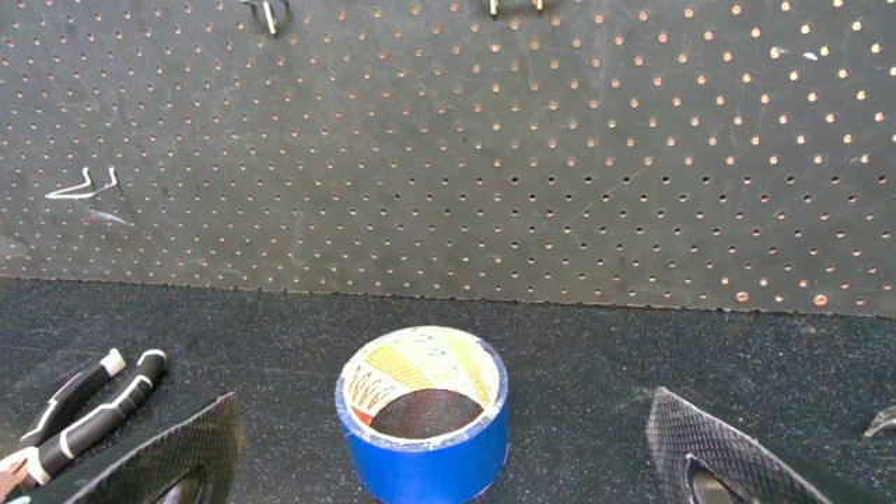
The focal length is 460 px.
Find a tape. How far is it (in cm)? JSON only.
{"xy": [420, 448], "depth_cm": 20.6}
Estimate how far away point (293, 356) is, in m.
0.343
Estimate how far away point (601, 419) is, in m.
0.272
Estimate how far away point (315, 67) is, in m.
0.325
